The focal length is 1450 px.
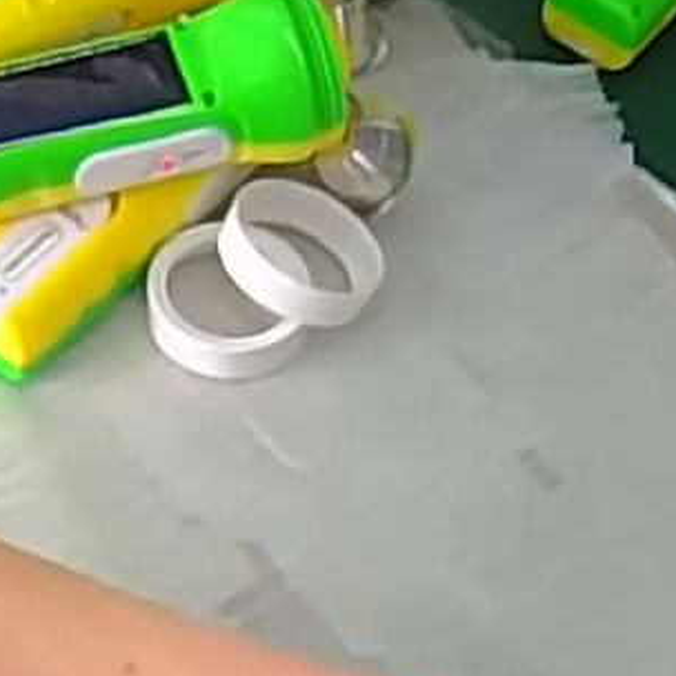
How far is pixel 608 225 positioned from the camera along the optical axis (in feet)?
1.65

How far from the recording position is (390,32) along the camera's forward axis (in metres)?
0.55

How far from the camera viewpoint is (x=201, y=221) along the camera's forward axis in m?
0.47

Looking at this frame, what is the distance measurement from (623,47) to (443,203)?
0.10 m

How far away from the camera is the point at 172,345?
0.46 m

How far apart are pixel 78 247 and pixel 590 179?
0.595ft

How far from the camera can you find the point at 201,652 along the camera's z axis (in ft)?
0.87

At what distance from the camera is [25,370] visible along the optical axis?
1.490ft

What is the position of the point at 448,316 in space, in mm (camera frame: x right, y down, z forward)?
(36, -6, 475)

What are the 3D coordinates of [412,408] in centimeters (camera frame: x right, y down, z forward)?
(2.3, 2.2, 45.8)

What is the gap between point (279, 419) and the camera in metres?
0.45

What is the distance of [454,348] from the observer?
18.50 inches

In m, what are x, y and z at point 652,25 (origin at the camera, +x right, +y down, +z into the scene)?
(0.113, -0.110, 0.542)

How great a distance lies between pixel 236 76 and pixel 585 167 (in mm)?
139

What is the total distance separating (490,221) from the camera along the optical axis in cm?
49.7

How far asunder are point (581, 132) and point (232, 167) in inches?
5.32

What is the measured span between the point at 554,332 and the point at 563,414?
0.098ft
